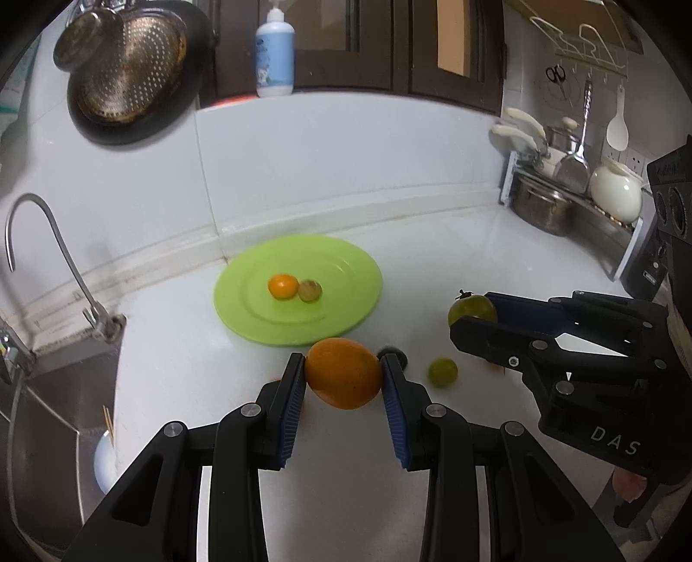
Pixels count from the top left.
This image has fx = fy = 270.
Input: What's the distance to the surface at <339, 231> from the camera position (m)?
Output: 0.472 m
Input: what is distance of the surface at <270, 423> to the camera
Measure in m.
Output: 0.073 m
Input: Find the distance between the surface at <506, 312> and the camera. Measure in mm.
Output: 127 mm
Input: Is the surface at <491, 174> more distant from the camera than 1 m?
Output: no
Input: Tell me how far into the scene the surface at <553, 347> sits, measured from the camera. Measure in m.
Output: 0.080 m
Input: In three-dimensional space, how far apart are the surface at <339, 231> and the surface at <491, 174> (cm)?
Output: 46.5 cm
